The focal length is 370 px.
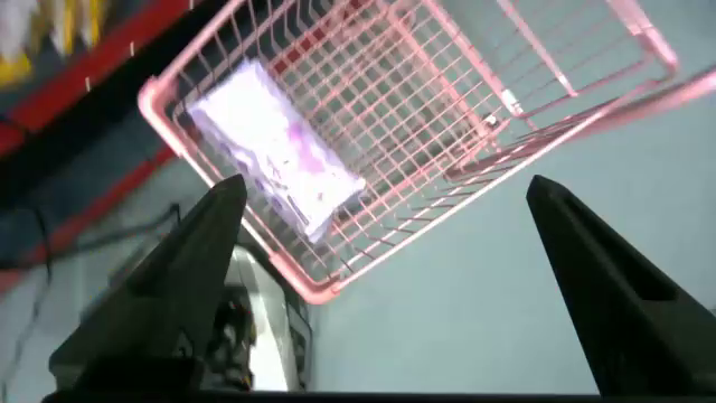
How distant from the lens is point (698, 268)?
1.19 m

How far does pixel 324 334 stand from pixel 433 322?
1.045 ft

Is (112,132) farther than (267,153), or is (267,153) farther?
(112,132)

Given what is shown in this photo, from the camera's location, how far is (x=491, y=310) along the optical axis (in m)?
1.08

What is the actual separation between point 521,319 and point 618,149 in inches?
24.28

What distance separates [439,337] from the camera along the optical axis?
1085 mm

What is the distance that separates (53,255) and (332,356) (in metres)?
0.89

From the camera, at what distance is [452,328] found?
1083 millimetres

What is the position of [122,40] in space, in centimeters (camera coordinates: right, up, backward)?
(-40.4, 28.1, -62.8)

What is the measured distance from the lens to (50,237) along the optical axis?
1.05 m

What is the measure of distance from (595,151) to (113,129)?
1431 mm

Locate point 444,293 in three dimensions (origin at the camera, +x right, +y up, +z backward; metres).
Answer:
(0.256, -0.264, -1.059)

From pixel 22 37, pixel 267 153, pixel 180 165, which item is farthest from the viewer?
pixel 180 165

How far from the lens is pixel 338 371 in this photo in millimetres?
1069

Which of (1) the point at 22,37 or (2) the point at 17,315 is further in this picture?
(2) the point at 17,315

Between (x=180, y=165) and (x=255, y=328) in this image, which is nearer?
(x=255, y=328)

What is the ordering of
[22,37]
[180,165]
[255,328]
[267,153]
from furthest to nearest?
1. [180,165]
2. [255,328]
3. [22,37]
4. [267,153]

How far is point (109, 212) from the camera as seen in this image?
110.5 cm

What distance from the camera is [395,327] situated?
1.07 m

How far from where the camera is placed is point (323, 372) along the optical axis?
1.07 metres

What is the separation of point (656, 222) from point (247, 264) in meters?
1.26

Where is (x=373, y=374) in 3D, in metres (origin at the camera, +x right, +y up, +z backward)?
(0.050, -0.506, -1.077)
